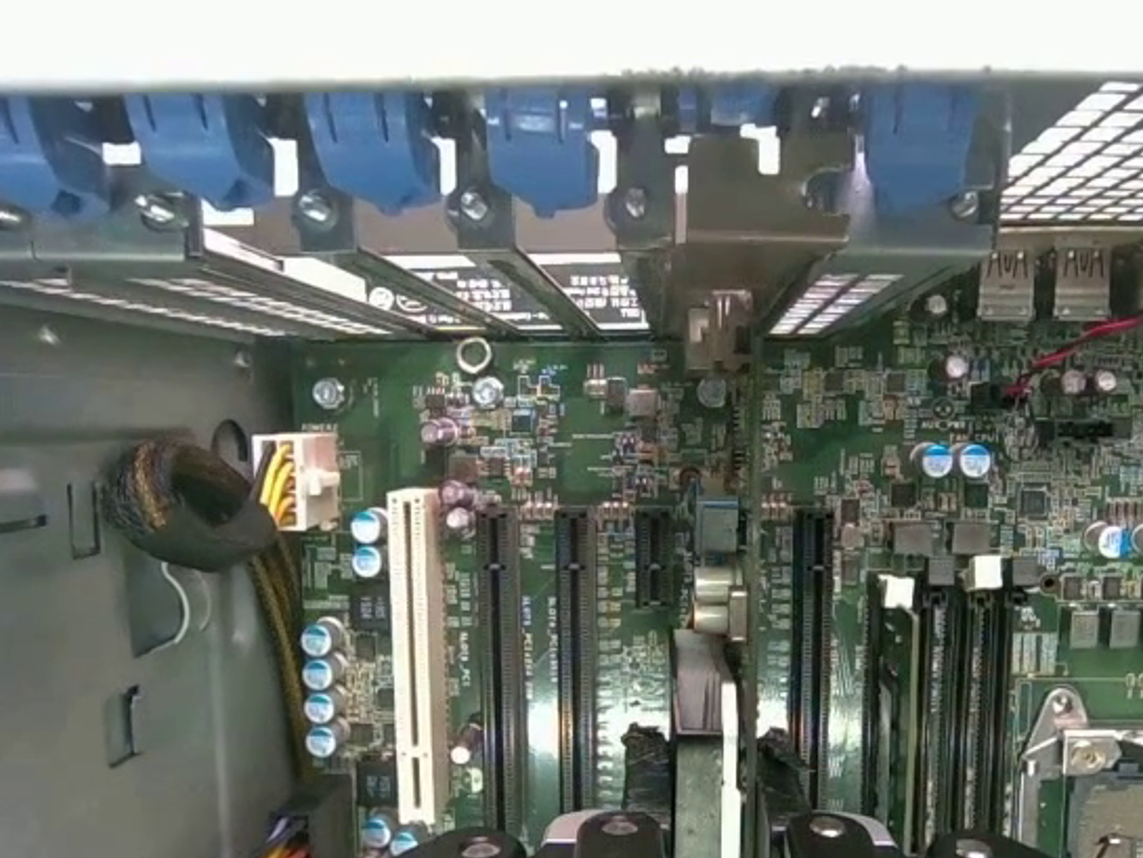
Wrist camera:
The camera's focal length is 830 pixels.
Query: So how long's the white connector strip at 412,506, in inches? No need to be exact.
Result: 3 inches
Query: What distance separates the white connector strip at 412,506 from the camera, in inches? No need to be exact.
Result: 8 inches
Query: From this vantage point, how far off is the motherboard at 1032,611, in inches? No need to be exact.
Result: 9 inches
